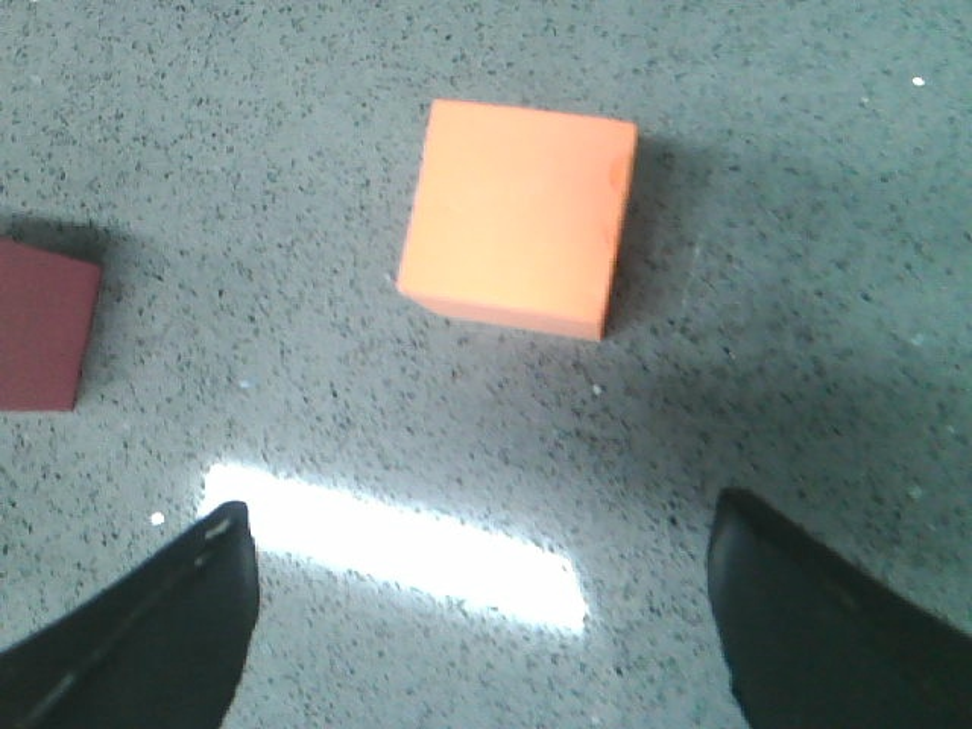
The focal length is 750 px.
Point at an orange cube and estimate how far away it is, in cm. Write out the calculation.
Position in the image: (521, 196)
Edge pixels: (414, 198), (619, 232)
Apparent size = sqrt((619 - 414)^2 + (232 - 198)^2) = 208 px
Actual size ≈ 6.1 cm
Depth = focal length * actual size / apparent size = 750 * 6.1 / 208 = 22.0 cm
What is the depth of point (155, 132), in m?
0.300
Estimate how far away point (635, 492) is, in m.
0.265
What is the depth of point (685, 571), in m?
0.261
